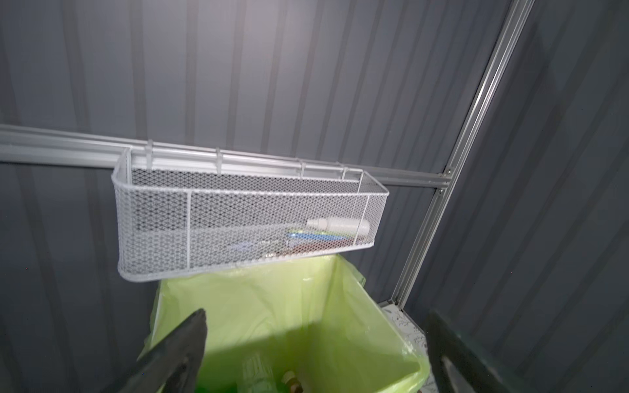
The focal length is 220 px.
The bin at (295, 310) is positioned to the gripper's left.
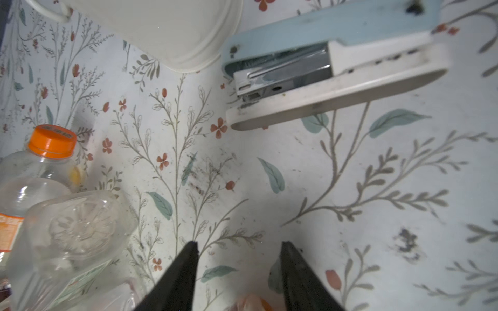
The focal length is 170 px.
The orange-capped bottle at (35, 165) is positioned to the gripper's left.
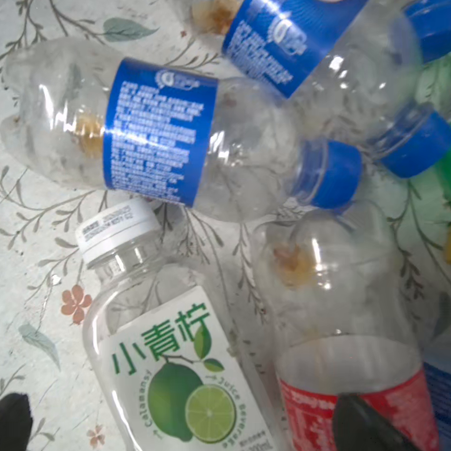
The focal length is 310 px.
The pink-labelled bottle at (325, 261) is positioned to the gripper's right.
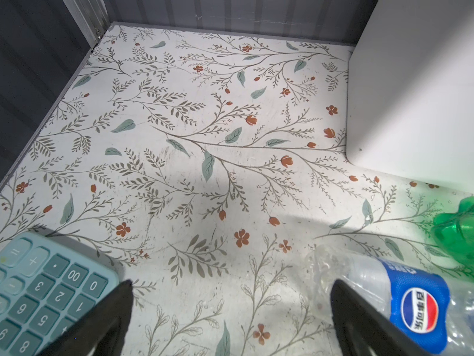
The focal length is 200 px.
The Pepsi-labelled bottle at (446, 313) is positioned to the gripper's right.
